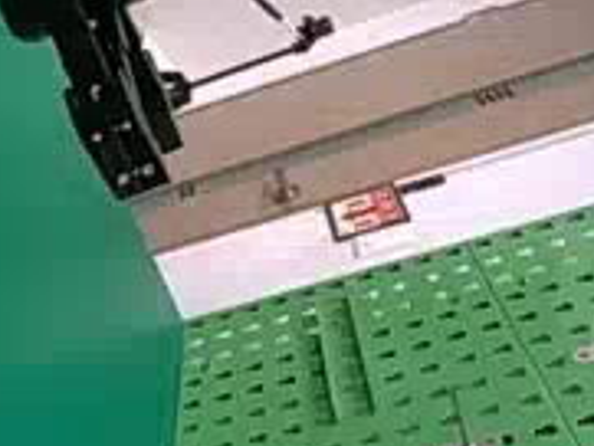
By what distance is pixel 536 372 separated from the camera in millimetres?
925

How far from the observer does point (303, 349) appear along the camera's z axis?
1090 mm

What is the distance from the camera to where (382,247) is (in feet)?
4.76

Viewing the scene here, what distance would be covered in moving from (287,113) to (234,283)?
3.094ft

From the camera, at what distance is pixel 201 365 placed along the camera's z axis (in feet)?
3.67

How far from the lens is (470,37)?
7.841 ft

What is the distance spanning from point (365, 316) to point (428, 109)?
102.6cm

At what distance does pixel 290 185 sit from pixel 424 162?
0.34 metres

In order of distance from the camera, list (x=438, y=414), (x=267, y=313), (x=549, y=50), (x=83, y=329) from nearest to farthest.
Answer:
(x=83, y=329) < (x=438, y=414) < (x=267, y=313) < (x=549, y=50)

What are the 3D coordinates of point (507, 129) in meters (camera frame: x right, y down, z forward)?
(0.494, -0.222, 1.749)

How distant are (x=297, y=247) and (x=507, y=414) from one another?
0.75 meters

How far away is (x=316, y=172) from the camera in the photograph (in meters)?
1.86

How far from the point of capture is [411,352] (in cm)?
101.8

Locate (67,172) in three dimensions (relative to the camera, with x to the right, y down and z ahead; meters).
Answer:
(-0.311, -0.069, 0.935)

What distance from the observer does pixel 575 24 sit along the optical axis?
7.237 feet

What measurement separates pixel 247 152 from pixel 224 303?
2.487 ft

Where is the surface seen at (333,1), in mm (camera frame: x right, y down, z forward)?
(139, -904, 2943)

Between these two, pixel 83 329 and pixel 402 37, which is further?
pixel 402 37

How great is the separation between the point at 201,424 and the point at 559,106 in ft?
4.02

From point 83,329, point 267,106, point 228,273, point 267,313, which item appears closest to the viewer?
point 83,329

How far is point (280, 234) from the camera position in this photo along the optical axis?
163.0cm

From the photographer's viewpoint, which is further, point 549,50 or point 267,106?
point 267,106

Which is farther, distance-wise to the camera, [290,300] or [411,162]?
[411,162]
